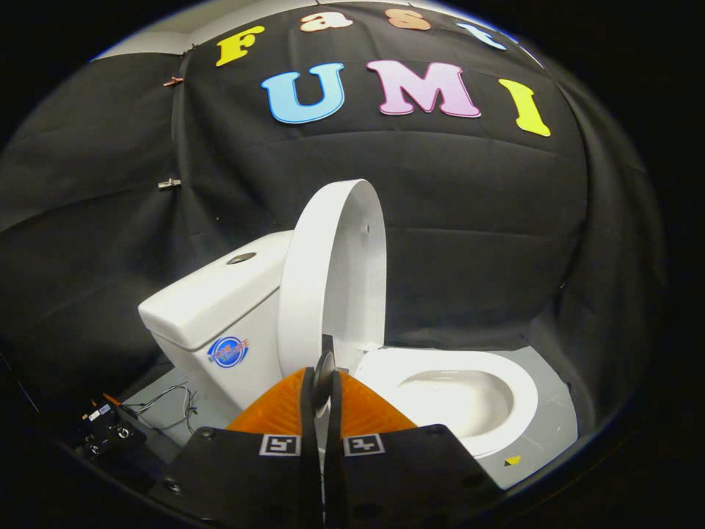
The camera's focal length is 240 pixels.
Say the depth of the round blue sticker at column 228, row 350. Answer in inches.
Depth: 8.0 in.

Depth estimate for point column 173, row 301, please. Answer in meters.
The depth is 0.191 m.

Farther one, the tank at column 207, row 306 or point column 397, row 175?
Point column 397, row 175, I'd say.

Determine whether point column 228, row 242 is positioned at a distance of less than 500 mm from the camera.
no

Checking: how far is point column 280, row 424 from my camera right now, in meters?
It's about 0.075 m away.

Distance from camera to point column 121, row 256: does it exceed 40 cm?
yes

